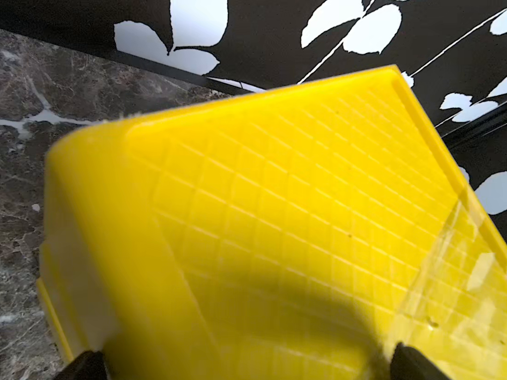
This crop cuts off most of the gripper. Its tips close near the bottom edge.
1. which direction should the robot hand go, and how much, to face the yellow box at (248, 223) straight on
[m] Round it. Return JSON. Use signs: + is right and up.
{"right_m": 0.00, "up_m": 0.04}
